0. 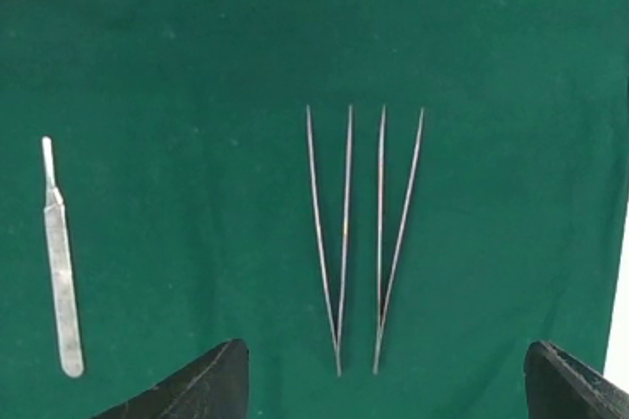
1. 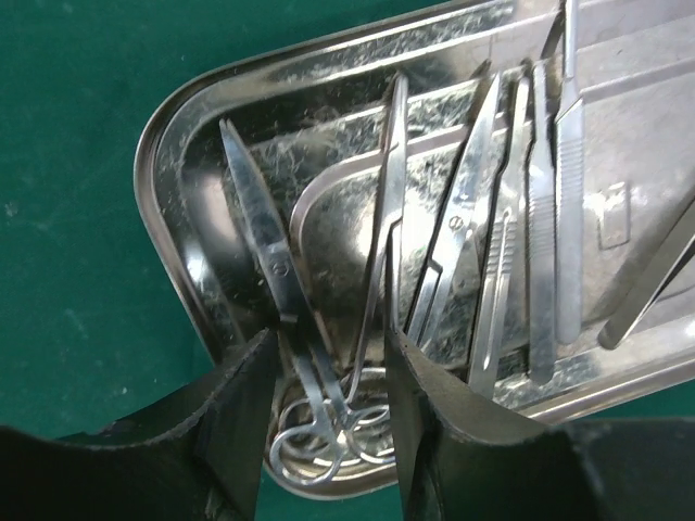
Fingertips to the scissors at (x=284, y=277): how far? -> 2.6 centimeters
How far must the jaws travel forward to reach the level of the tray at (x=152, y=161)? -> 2.4 centimeters
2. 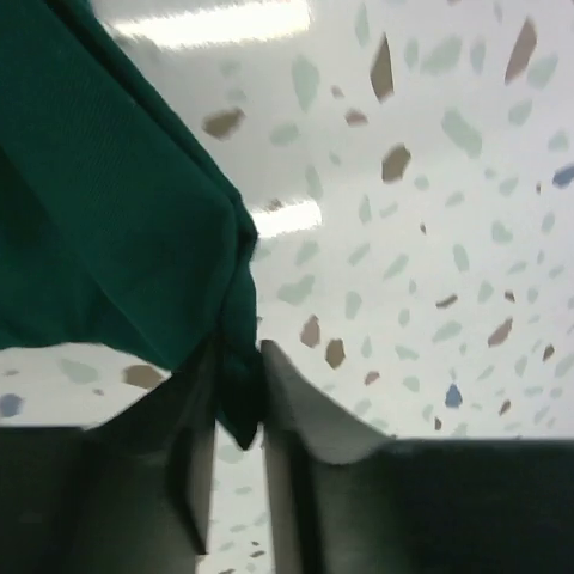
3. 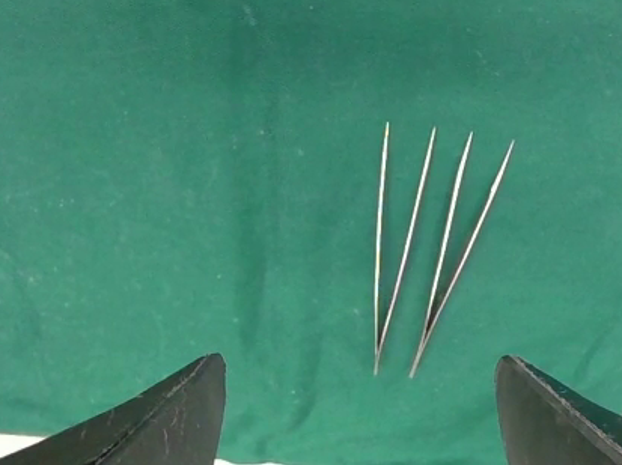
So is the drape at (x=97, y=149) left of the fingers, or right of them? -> Left
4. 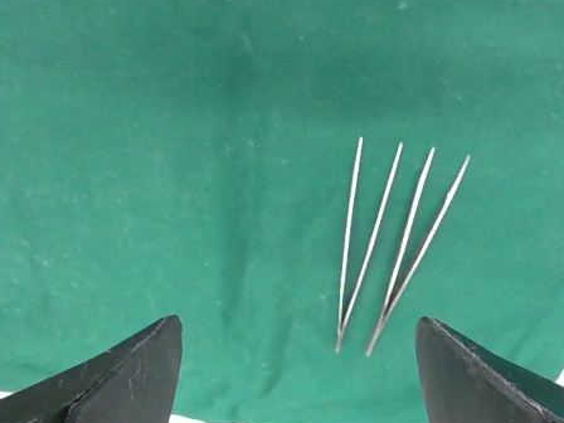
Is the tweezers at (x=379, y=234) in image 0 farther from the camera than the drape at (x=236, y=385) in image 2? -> Yep
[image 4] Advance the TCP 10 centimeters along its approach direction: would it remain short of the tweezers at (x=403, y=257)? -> Nope
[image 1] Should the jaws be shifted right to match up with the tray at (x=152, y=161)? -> Nope
